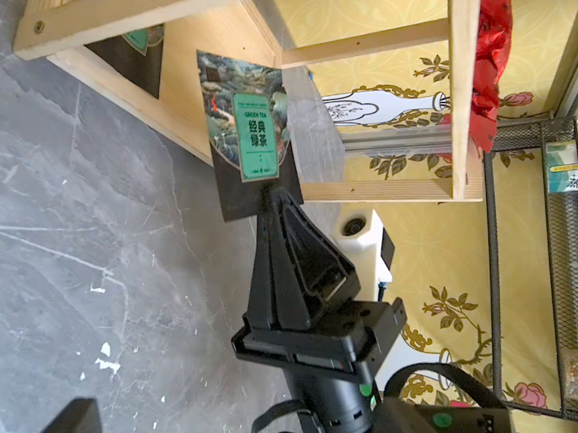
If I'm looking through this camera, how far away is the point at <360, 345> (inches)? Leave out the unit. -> 8.9
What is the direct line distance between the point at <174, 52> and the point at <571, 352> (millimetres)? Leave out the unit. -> 677
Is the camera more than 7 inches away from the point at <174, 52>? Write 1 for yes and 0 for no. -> 1
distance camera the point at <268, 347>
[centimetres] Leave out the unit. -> 25.4
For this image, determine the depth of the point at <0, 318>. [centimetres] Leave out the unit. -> 18.7
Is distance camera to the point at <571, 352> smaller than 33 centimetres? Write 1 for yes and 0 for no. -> 0
